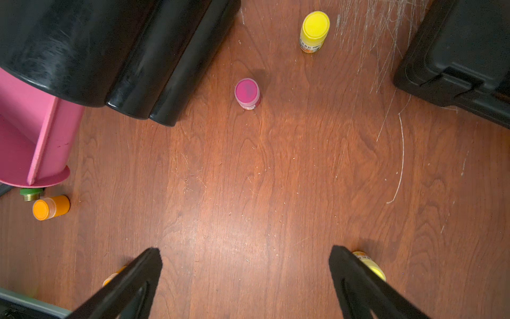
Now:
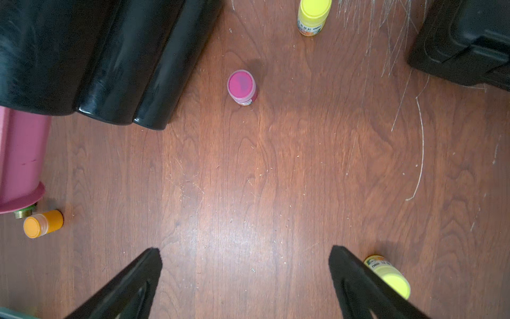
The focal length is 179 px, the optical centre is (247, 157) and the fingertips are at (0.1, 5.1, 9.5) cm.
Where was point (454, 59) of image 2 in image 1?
[429, 84]
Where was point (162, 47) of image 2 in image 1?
[180, 54]
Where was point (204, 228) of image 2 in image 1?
[205, 219]
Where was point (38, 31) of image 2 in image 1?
[91, 38]
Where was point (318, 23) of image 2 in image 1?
[317, 43]
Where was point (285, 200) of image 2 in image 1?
[280, 197]
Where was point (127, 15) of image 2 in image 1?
[154, 28]
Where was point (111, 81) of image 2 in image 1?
[135, 80]
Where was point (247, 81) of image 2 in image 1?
[252, 88]
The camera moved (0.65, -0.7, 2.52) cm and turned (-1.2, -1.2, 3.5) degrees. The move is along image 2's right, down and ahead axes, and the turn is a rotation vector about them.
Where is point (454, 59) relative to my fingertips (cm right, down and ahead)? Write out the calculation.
Match in image 1: (429, 84)
Lens distortion: small
Without the rotation = (429, 84) rotated by (1.2, 1.2, -3.5) degrees = (433, 66)
Disparity in x = 433 - 454 = -21 px
Pixels from centre = 433 - 247 = 186 px
Depth = (focal length · move right - pixels from centre · move ahead) / disparity = (179 · 0.65 - 186 · 2.52) / (-21) = (116.35 - 468.72) / (-21) = -352.37 / (-21) = 16.8 cm
Right of the camera ≈ 19.5 cm
Down from the camera ≈ -8.5 cm
From the fingertips = (right, down, depth) - fingertips = (19.5, -8.5, 16.8) - (0.1, 5.1, 9.5) = (19.4, -13.6, 7.3) cm
Would the fingertips close on that exact spot? no
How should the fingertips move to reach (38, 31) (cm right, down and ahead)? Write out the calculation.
Match in image 1: (91, 38)
Lens distortion: small
Without the rotation = (91, 38) rotated by (1.2, 1.2, -3.5) degrees = (88, 44)
Disparity in x = 88 - 38 = 50 px
Pixels from centre = 88 - 247 = -159 px
Depth = (focal length · move right - pixels from centre · move ahead) / disparity = (179 · 0.65 - (-159) · 2.52) / 50 = (116.35 - (-400.68)) / 50 = 517.03 / 50 = 10.3 cm
Right of the camera ≈ -12.1 cm
Down from the camera ≈ -6.8 cm
From the fingertips = (right, down, depth) - fingertips = (-12.1, -6.8, 10.3) - (0.1, 5.1, 9.5) = (-12.2, -11.9, 0.8) cm
Would the fingertips close on that exact spot? no
